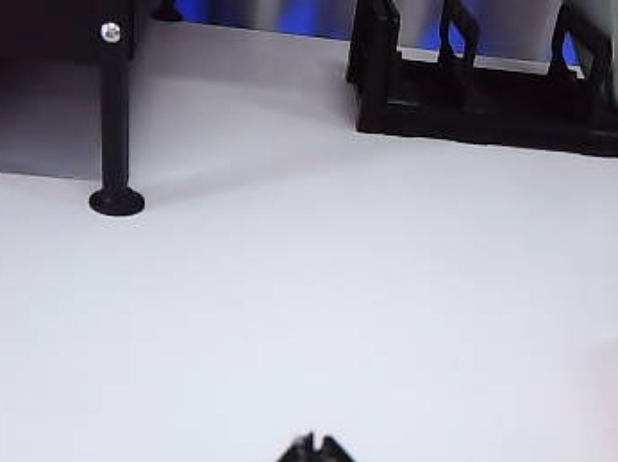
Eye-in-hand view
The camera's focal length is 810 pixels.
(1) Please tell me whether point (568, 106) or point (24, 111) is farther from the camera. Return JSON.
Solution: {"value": "point (568, 106)"}
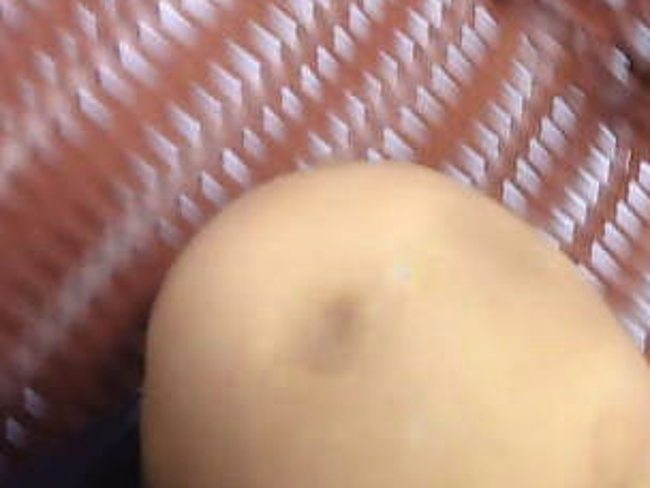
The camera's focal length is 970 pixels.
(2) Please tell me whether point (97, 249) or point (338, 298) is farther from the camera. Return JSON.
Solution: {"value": "point (97, 249)"}
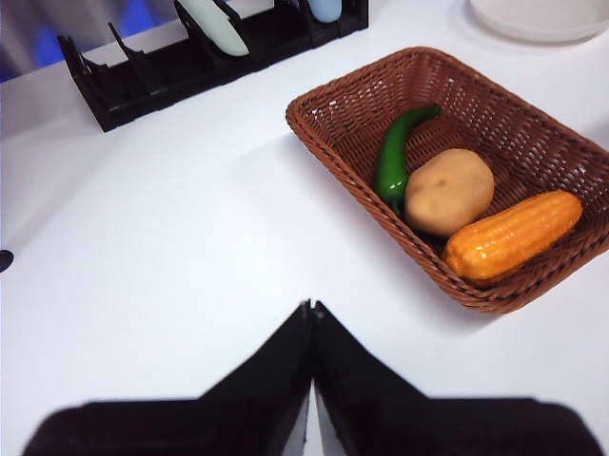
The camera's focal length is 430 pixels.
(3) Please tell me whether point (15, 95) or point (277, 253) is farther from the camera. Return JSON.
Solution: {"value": "point (15, 95)"}
